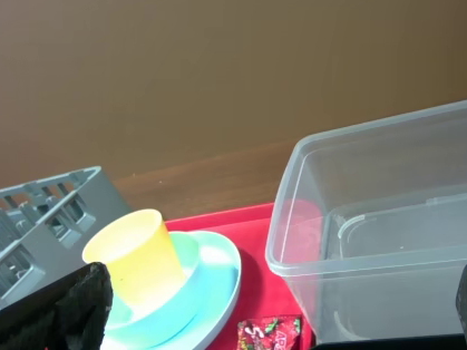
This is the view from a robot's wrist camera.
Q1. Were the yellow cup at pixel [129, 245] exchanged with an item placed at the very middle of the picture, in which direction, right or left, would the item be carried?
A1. Left.

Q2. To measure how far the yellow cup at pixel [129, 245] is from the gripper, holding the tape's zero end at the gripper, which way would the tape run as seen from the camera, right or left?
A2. Left.

